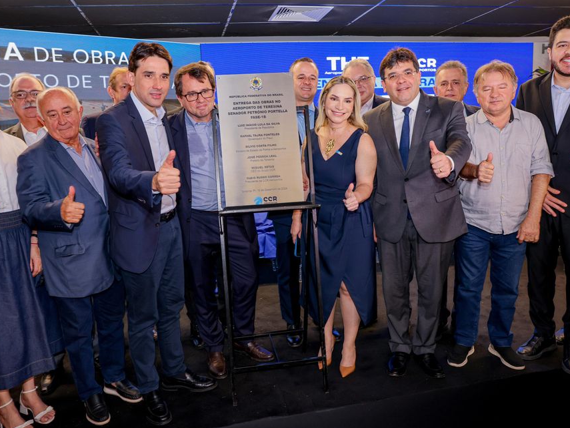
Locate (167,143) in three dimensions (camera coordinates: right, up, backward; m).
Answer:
(-0.65, 0.39, -2.38)

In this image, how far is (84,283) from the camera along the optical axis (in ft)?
6.90

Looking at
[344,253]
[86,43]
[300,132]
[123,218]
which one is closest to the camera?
[123,218]

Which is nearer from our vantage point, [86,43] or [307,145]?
[307,145]

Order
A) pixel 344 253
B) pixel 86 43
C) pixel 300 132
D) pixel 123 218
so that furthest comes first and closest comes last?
pixel 86 43 → pixel 300 132 → pixel 344 253 → pixel 123 218

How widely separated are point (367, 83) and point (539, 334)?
219cm

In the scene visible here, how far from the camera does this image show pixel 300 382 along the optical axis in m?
2.59

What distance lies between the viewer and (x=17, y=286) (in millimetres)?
2129

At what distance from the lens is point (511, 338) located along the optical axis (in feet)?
9.11

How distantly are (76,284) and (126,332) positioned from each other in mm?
1524

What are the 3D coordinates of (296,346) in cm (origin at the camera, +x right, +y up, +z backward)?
(8, -93, -307)

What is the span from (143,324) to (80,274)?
426 millimetres

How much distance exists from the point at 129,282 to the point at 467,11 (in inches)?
219

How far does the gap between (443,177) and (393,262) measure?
0.62 meters

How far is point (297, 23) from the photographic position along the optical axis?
5944 mm

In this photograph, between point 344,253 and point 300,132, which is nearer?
point 344,253

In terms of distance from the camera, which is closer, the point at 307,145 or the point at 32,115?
the point at 307,145

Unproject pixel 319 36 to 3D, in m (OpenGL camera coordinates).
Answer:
(0.54, 2.80, -6.86)

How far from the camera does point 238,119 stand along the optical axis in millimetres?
2204

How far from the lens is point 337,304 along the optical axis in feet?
13.1

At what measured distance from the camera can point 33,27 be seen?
17.7 feet

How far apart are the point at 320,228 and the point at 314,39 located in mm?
5084

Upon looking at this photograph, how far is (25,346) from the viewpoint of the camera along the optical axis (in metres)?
2.17
